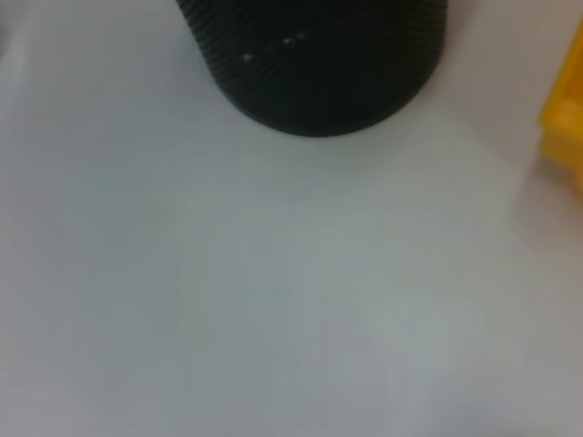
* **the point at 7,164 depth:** 276 mm
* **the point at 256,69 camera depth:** 230 mm
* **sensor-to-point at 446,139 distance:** 259 mm
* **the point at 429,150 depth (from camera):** 259 mm
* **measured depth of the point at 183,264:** 259 mm
